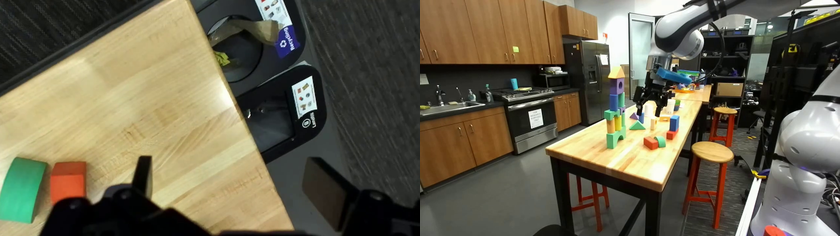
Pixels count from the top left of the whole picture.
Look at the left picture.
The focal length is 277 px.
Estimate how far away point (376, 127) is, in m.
1.848
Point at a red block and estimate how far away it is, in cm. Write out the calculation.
Location: (68, 183)
Endpoints: (50, 183), (85, 183)
Size in the image = 85 − 50 = 35 px
Real size ≈ 3.8 cm
Distance from the camera = focal length × real size ÷ size in the image = 277 × 3.8 ÷ 35 = 30.1 cm
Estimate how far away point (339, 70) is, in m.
1.628
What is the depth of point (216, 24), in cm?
85.3
